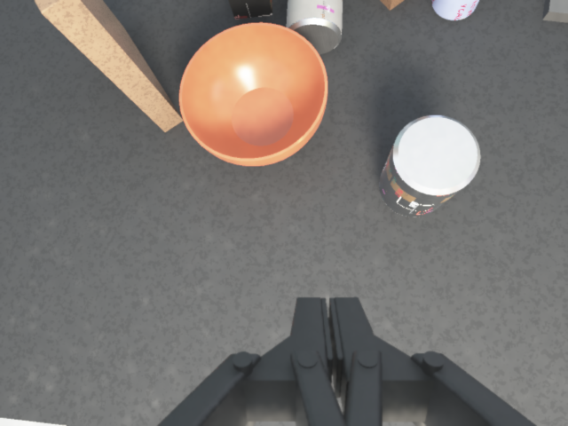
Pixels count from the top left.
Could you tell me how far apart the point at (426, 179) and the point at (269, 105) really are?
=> 230 mm
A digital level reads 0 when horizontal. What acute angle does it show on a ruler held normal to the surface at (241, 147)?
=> 53 deg
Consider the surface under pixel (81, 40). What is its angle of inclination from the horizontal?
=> 90 deg
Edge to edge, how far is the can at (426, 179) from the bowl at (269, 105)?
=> 80 mm
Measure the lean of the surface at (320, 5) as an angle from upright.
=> 74 deg
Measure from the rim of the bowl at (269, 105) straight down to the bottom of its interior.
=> 65 mm
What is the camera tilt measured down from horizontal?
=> 77 deg
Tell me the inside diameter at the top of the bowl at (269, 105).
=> 156 mm
